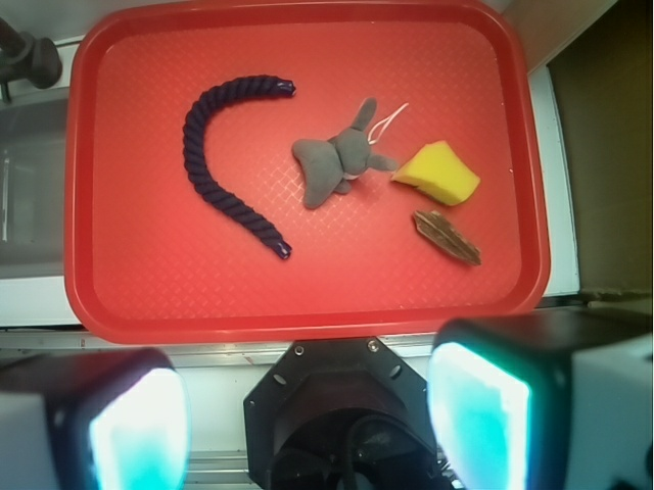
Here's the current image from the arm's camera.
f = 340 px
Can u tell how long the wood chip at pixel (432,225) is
7.0 cm
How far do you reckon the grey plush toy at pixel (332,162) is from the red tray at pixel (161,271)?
16.9 cm
